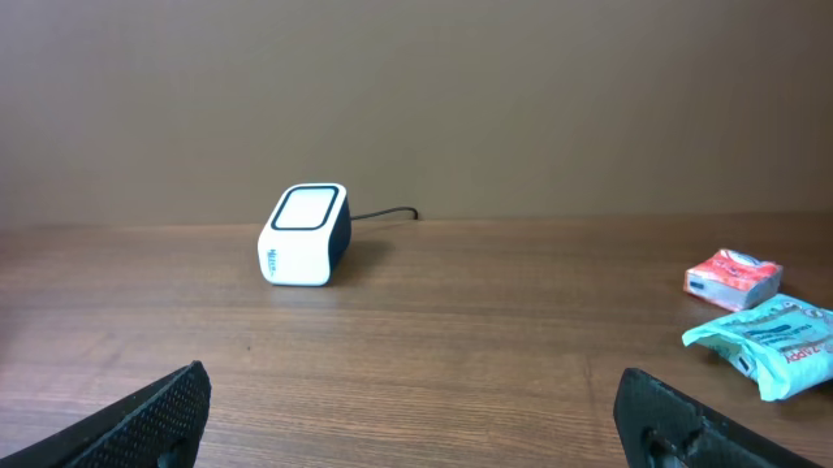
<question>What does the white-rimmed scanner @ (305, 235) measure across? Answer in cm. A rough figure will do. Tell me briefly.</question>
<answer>11 centimeters wide.</answer>
